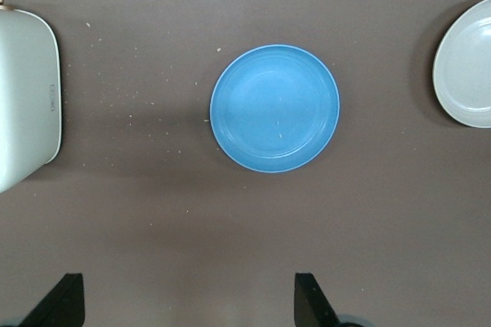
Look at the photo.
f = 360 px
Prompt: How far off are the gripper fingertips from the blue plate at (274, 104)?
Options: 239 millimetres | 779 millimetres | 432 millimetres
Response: 432 millimetres

